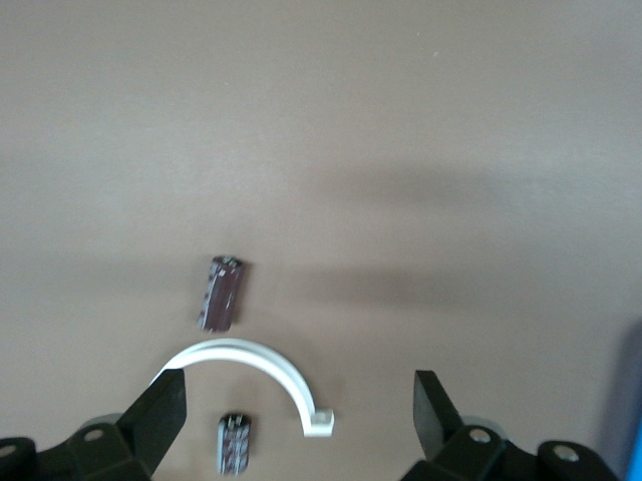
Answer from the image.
Input: I need the actual distance from the spot at (x=235, y=344) to the spot at (x=87, y=283), not the on-screen one. Give it in centimetres. Leave out the unit.
Output: 14.6
Input: Camera distance of the spot at (x=412, y=317) in centimetres? Leave out the unit.
Output: 35.9
Input: Depth of the spot at (x=87, y=283) from the viewer in centimetres? Leave out the unit.
Output: 35.4
